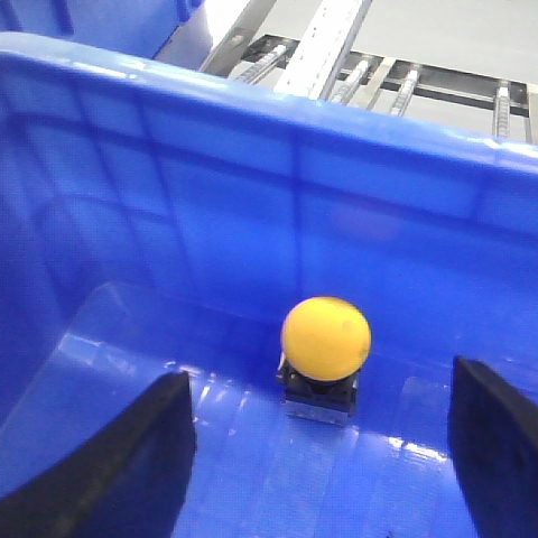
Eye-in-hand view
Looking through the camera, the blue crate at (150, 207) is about 27 centimetres away.
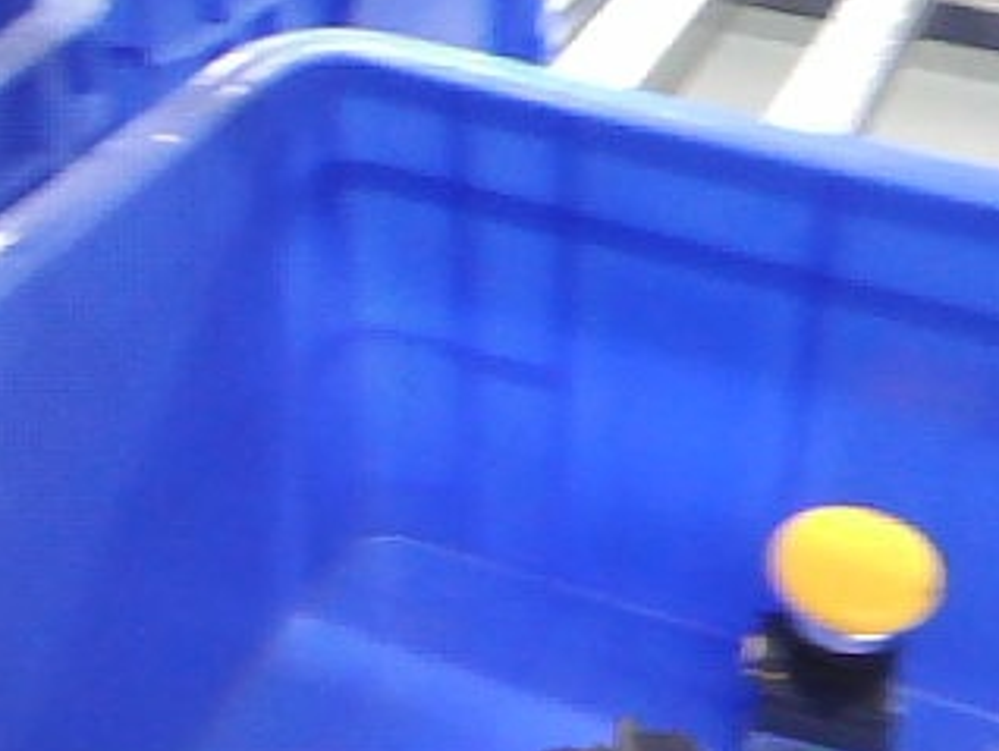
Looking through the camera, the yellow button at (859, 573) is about 36 centimetres away.
